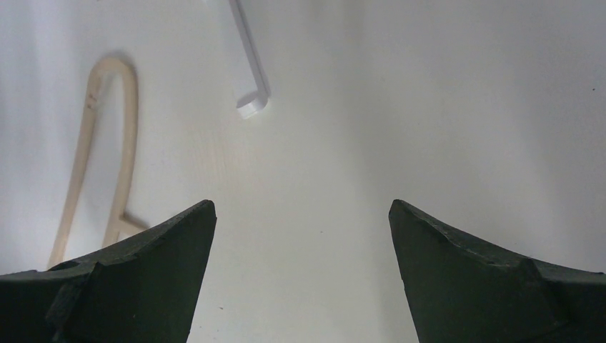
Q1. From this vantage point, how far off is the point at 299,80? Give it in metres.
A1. 0.33 m.

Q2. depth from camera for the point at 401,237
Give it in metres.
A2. Its depth is about 0.13 m.

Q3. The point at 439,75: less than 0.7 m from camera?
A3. yep

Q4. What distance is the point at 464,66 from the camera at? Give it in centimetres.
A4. Somewhere near 28 cm.

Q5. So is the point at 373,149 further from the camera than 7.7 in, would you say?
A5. yep

